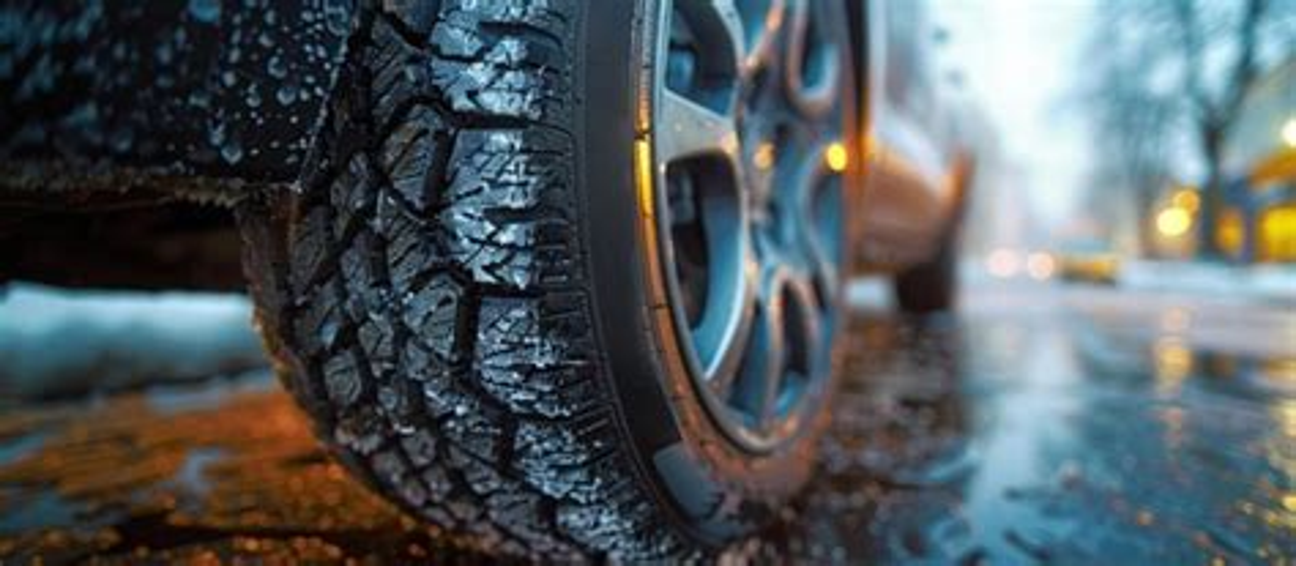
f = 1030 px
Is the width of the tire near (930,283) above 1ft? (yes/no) No
